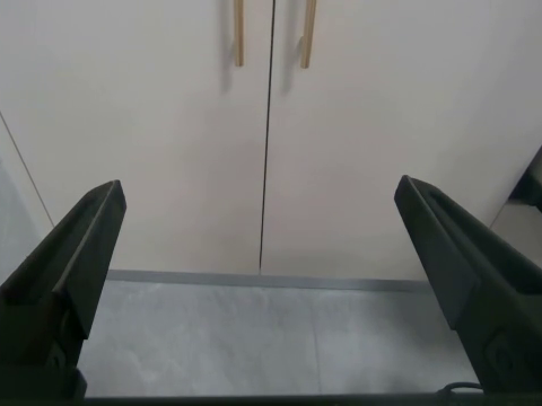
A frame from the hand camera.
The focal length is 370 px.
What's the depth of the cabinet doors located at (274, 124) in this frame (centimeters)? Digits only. 56.5
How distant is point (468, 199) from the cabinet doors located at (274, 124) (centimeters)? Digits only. 37.0
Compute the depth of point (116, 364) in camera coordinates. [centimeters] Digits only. 77.3
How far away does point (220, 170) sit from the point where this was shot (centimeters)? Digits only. 62.1
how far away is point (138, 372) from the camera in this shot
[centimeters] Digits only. 76.3
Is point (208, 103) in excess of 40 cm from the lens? yes
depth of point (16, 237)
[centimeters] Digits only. 63.8
